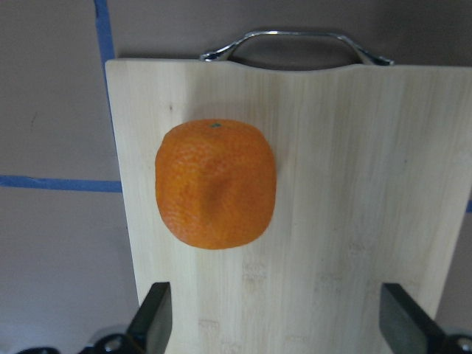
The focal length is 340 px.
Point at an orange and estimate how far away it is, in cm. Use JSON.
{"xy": [217, 173], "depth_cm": 17.1}
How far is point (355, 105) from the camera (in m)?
0.212
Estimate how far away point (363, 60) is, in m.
0.208
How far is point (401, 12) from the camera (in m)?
0.198
